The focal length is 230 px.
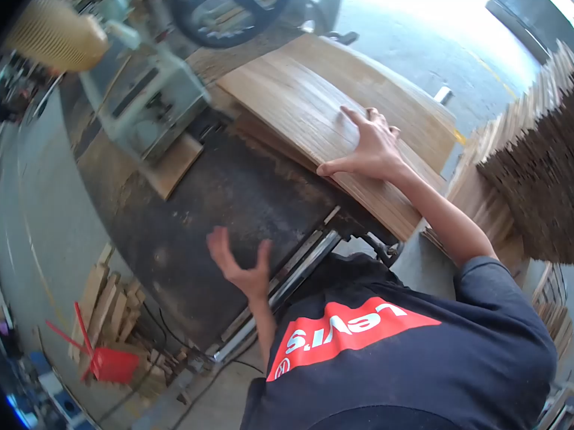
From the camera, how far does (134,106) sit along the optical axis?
0.39 meters

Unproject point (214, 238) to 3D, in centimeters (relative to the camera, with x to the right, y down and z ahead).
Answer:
(-15.3, 5.0, 46.9)

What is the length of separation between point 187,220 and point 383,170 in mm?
496

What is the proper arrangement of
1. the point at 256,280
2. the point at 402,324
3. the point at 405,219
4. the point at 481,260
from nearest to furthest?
1. the point at 402,324
2. the point at 481,260
3. the point at 405,219
4. the point at 256,280

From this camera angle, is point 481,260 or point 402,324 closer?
point 402,324

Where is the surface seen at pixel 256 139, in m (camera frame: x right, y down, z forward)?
(-0.084, -0.201, 0.590)

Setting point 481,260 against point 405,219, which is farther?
point 405,219

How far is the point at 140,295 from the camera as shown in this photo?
1.04 metres

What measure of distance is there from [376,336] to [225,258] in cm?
32.5

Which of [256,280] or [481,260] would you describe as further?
[256,280]

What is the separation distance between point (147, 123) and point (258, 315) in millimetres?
508

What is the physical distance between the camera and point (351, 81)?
459 millimetres

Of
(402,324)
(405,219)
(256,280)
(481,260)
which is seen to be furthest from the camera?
(256,280)

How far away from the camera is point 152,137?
48.9 cm

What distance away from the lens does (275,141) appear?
0.58 m

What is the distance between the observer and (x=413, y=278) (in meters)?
1.31

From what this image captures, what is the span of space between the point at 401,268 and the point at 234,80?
1.35 m

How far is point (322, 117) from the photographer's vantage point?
15.87 inches

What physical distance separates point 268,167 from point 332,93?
24.8 cm

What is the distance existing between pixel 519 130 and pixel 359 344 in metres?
1.22

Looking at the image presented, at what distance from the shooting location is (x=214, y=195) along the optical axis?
0.59 metres

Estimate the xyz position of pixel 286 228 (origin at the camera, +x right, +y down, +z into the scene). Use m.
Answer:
(-0.001, 0.034, 0.564)

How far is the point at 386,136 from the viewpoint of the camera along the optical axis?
0.33m
